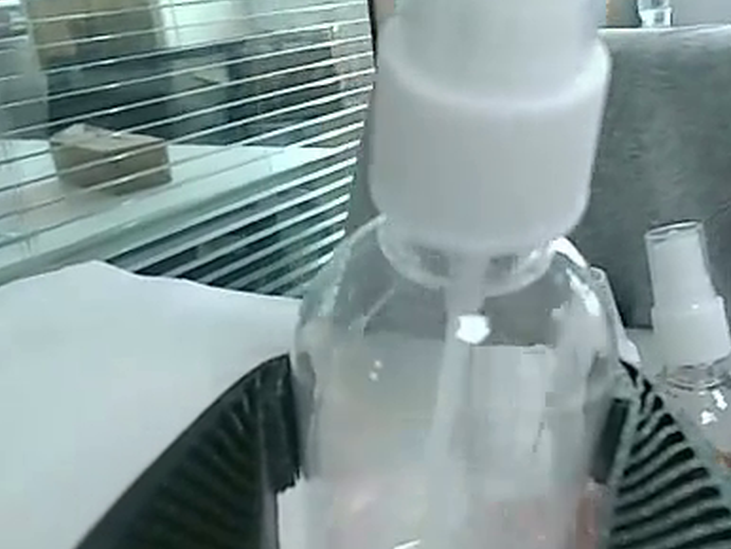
What is the distance between the camera and the point at (648, 443)? I need it in mm. Just the number.
103

Find the real distance, not the image one, between the point at (637, 258) and the point at (716, 371). I need it in mm. Just the number.
231

Tell me whether the point at (84, 430) is closer to the camera than the point at (461, 294).
No

Which sits closer to the camera, the point at (637, 258) or the point at (542, 16), in this frame?
point at (542, 16)

Of the point at (485, 125) and the point at (716, 371), which lies nearer to the camera?
point at (485, 125)

How long would a straight line from the point at (648, 443) to the point at (84, 430) be? I need it in mm. Just the number.
471

Measure the straight-line distance from the point at (485, 125) to the point at (461, 294). I need it in mm. Just the number.
24

